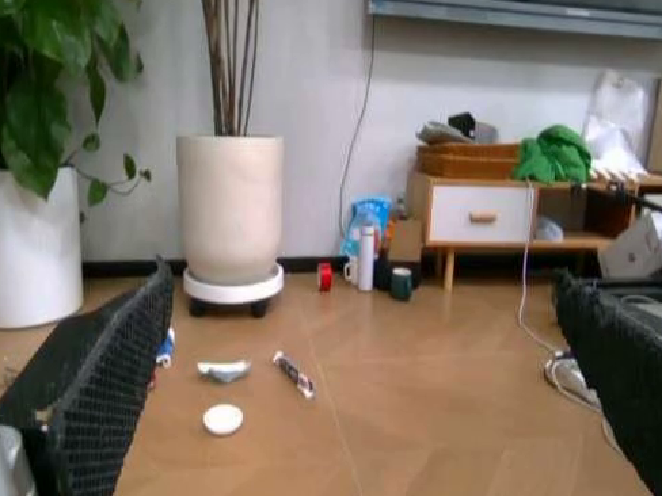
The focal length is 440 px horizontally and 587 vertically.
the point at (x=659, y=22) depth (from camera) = 219.0 cm.
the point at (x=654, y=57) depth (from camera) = 236.9 cm.
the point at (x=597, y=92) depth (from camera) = 232.6 cm.
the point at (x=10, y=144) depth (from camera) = 132.4 cm.
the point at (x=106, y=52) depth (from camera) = 148.2 cm.
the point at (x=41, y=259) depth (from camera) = 146.6 cm.
